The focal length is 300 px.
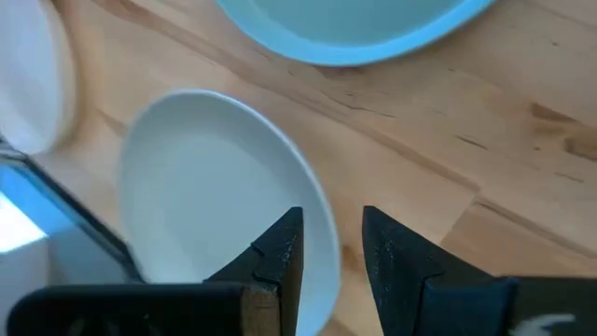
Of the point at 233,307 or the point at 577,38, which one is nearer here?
the point at 233,307

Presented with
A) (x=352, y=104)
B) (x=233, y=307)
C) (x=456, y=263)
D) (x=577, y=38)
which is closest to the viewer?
(x=233, y=307)

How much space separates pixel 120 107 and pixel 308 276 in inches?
8.56

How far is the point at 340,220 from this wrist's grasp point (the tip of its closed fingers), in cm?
8.8

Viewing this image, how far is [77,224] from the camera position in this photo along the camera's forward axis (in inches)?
13.85

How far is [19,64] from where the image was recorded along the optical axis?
1.056 ft

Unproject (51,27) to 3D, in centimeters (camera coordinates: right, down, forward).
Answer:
(-22.1, -12.4, 26.2)

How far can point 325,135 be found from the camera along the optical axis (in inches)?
7.26

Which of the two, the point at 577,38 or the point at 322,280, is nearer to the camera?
the point at 577,38

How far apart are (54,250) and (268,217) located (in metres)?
0.365

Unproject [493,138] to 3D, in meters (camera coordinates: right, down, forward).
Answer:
(0.092, -0.015, 0.145)

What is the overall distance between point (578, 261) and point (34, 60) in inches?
18.28

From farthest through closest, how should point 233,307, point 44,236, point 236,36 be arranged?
point 44,236, point 236,36, point 233,307

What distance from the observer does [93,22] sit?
253 millimetres

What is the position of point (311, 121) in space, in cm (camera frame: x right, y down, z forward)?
(0.5, -2.9, 18.6)

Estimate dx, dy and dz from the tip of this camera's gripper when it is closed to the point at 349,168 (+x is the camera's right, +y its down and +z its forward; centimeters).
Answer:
(1.7, -1.9, 7.4)

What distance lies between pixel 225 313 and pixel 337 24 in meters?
0.160

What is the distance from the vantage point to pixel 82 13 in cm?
25.6

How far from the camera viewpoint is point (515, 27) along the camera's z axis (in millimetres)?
130

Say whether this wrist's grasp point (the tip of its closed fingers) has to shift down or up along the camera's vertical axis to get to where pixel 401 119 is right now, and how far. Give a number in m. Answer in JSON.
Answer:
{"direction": "up", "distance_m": 0.045}

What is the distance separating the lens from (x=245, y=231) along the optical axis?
0.234m

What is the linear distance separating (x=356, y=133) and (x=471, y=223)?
3.09 inches

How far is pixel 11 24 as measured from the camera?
306 mm

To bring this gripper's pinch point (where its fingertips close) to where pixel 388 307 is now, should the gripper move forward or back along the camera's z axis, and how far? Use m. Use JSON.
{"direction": "back", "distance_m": 0.029}

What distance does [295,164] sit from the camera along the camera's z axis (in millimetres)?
181

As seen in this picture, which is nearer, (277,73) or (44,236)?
(277,73)

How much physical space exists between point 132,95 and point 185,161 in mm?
75
